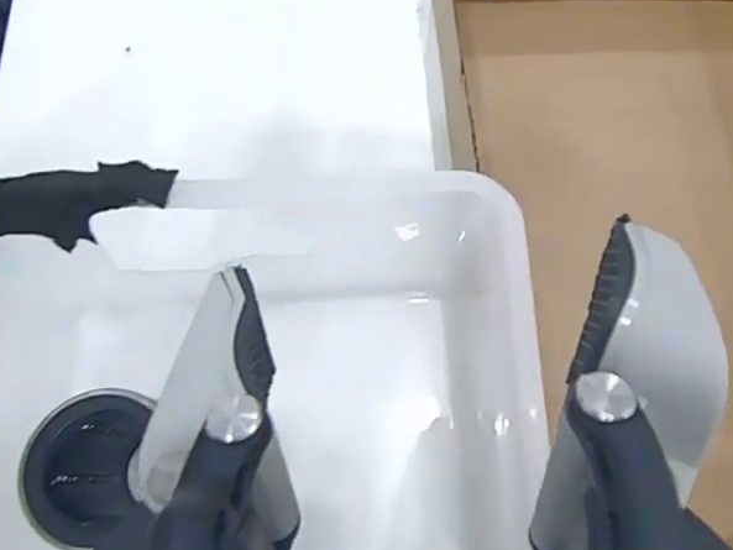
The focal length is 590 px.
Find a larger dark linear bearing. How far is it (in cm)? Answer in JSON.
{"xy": [77, 492], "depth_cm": 19.7}
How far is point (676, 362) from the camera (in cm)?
9.5
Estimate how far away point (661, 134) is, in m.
0.330
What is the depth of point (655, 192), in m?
0.317
